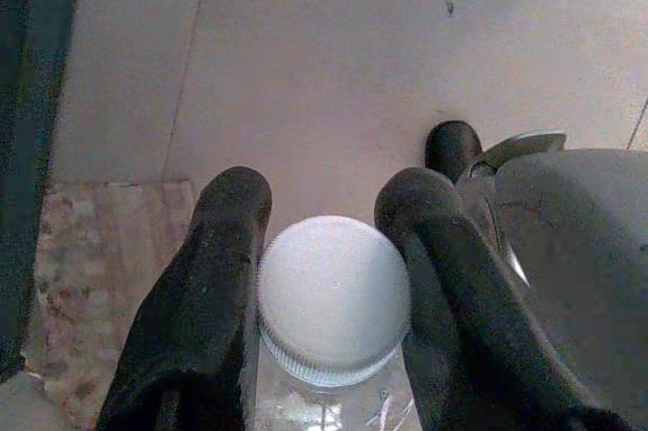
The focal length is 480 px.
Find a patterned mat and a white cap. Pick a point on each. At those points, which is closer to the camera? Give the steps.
Patterned mat: at (96, 275), depth ≈ 69.6 cm
White cap: at (333, 298), depth ≈ 7.8 cm
Comparison: 7.8 < 69.6
Answer: white cap
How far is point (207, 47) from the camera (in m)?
0.642
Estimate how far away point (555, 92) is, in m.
0.580
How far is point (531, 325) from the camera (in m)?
0.061
